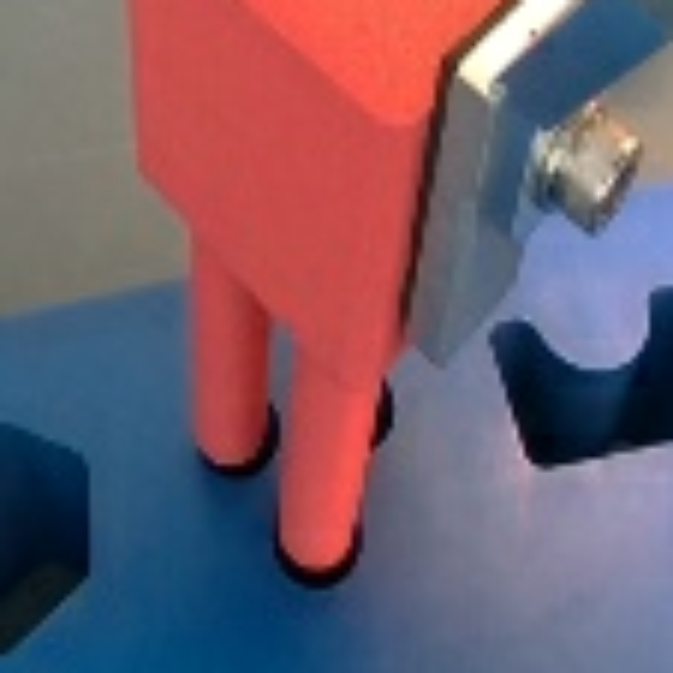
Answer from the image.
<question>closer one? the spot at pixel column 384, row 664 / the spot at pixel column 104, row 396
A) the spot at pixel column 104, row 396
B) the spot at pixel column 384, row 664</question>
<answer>B</answer>
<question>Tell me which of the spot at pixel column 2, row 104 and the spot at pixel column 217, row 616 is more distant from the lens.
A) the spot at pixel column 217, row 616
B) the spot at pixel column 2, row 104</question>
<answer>B</answer>
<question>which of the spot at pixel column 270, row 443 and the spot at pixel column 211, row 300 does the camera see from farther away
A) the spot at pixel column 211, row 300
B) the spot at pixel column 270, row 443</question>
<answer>B</answer>
